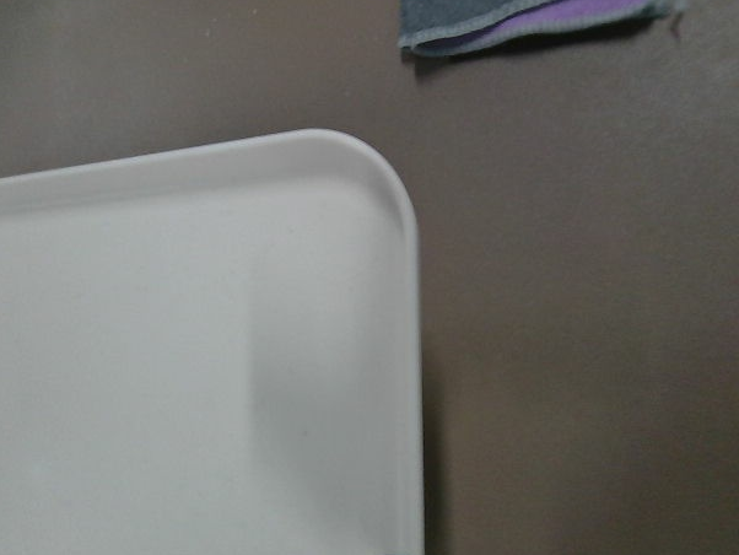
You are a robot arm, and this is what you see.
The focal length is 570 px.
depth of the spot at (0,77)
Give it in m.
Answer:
0.421 meters
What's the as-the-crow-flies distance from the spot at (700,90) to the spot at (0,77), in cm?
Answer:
45.6 centimeters
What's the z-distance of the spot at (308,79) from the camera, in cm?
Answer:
30.0 centimeters
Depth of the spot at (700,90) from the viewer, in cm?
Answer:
21.9 centimeters
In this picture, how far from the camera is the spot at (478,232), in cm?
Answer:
24.9 centimeters
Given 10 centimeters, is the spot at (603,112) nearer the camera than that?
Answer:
No
